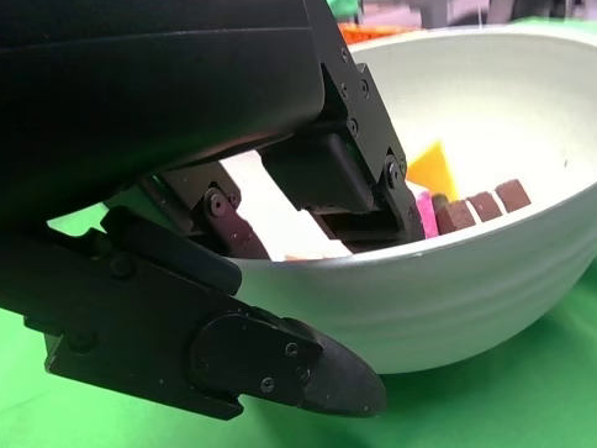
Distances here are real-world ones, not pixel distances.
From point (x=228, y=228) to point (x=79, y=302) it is 2.9 inches.
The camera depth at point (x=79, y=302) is 3.5 inches.
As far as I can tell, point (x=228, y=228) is 6.3 inches from the camera.
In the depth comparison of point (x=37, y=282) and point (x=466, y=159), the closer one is point (x=37, y=282).
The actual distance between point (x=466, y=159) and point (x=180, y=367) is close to 8.8 inches.
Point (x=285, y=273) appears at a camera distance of 5.6 inches.
